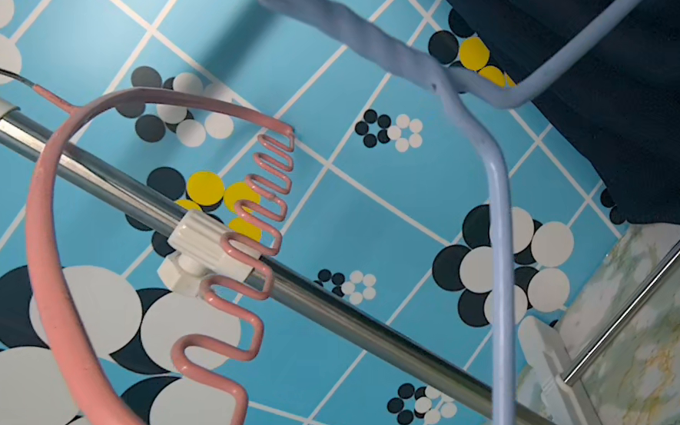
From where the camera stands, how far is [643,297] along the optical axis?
491 mm

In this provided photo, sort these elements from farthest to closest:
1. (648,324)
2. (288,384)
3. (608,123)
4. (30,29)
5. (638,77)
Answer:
(288,384), (30,29), (648,324), (608,123), (638,77)

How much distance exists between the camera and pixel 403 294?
2.011 feet

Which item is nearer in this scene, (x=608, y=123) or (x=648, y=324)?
(x=608, y=123)

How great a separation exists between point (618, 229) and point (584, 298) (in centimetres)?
9.4

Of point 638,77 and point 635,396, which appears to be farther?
point 635,396

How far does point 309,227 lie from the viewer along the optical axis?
0.59 meters

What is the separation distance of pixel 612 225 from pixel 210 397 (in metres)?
0.51

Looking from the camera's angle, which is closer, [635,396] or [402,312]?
[635,396]

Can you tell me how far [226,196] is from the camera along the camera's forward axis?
1.913 ft

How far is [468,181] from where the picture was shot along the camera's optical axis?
576mm

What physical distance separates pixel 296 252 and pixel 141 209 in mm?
250

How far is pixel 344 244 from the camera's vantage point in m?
0.60

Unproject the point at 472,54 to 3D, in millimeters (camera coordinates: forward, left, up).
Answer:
(540, -144, 160)

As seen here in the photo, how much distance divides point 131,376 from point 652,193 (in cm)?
58.7

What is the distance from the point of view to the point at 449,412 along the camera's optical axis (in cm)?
65.5

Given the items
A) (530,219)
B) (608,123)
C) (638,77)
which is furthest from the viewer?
(530,219)

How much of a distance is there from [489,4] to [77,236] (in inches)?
17.45

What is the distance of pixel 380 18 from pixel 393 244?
0.23 metres

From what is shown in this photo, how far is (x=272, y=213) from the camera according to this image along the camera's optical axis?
58.7cm

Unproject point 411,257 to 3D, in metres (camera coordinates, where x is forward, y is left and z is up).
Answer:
(0.601, -0.087, -0.048)

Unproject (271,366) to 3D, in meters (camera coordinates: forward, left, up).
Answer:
(0.633, 0.067, -0.162)

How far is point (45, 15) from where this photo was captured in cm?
54.2
